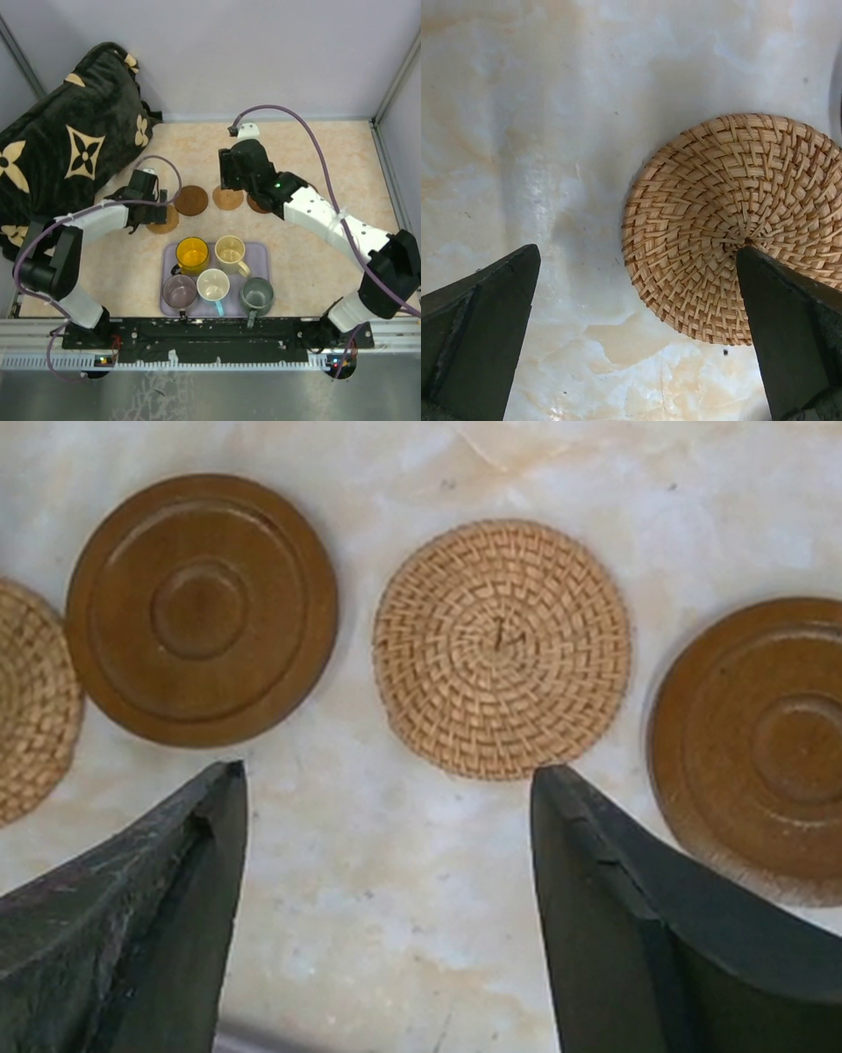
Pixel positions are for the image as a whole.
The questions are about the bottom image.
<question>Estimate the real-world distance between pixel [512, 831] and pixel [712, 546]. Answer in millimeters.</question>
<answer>132 millimeters</answer>
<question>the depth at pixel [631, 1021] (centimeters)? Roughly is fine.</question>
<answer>9 centimeters</answer>
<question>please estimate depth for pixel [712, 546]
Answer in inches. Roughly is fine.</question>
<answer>14 inches</answer>
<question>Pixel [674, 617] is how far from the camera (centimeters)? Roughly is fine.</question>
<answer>35 centimeters</answer>
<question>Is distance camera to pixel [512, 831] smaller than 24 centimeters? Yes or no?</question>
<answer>no</answer>
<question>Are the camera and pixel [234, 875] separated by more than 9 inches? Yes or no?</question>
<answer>no</answer>
